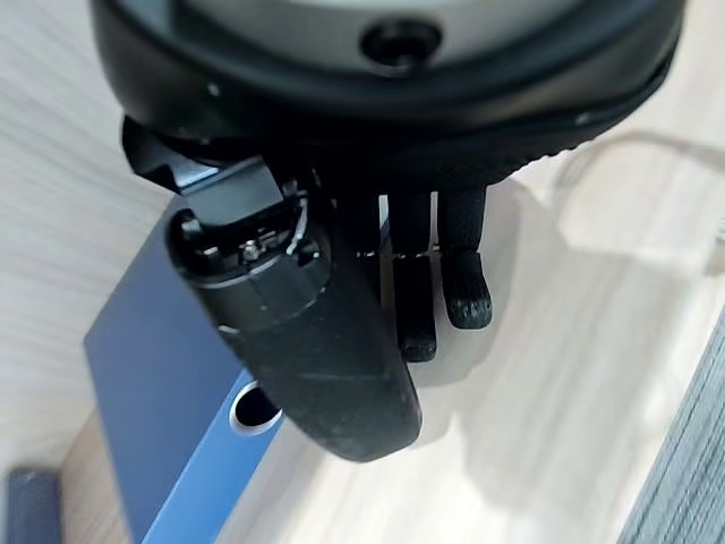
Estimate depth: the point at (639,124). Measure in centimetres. About 12.6 centimetres from the camera.
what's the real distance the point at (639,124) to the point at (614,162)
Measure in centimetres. 1.7 centimetres or so.
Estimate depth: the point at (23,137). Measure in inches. The point at (23,137) sits about 9.0 inches away.
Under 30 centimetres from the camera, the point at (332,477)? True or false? True.
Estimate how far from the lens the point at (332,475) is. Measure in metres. It's about 0.137 metres away.
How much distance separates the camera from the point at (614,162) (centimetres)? Around 12.6 centimetres.
